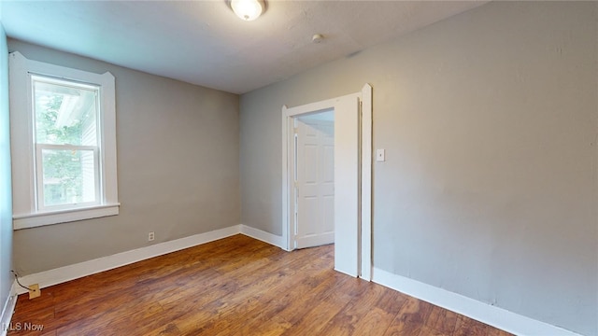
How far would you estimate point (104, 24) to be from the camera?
79.2 inches

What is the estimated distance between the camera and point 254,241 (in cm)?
383

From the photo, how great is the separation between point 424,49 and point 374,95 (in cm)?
58

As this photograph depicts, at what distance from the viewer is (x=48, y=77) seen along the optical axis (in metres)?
2.46

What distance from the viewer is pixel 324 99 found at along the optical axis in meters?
2.93

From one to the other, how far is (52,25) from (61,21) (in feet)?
0.44

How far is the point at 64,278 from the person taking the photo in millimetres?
2521

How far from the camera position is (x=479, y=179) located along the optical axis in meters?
1.91

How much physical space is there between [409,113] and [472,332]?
184 centimetres

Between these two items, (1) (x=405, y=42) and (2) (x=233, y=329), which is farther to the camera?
(1) (x=405, y=42)

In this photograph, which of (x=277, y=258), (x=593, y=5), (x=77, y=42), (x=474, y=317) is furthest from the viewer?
(x=277, y=258)

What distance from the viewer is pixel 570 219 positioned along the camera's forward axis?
158cm

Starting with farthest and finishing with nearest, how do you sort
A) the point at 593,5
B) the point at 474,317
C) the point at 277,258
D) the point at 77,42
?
the point at 277,258 → the point at 77,42 → the point at 474,317 → the point at 593,5

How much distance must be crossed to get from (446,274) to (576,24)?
6.60ft

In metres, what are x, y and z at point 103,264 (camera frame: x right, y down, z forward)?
(-2.30, 1.13, 2.79)

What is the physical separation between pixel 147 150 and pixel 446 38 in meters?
3.57

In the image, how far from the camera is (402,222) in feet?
7.65

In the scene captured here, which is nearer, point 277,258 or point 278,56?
point 278,56

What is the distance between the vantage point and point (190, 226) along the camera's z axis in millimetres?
3582

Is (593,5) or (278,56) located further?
(278,56)

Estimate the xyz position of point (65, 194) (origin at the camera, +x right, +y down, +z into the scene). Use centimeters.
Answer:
(-257, 29, 262)

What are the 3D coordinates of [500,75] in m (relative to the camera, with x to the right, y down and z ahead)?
(1.53, -0.70, 1.80)

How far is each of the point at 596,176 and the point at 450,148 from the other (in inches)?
32.2
